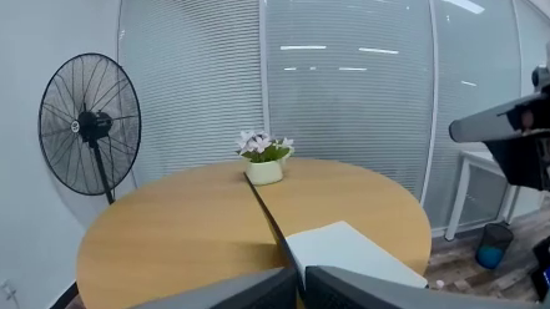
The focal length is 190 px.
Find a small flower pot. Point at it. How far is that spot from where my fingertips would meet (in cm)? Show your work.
Where the fingertips would meet: at (311, 260), depth ≈ 11.0 cm
Small flower pot: at (262, 173), depth ≈ 63.0 cm
Ahead = object depth - fingertip depth = 63.0 - 11.0 = 52.0 cm
Right of the fingertips ≈ -13.2 cm
Down from the fingertips ≈ -5.6 cm
Distance = sqrt(ahead^2 + right^2 + down^2) = sqrt(52.0^2 + (-13.2)^2 + (-5.6)^2) = 53.9 cm
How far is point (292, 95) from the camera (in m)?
1.045
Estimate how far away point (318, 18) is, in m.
0.905
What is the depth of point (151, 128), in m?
1.063
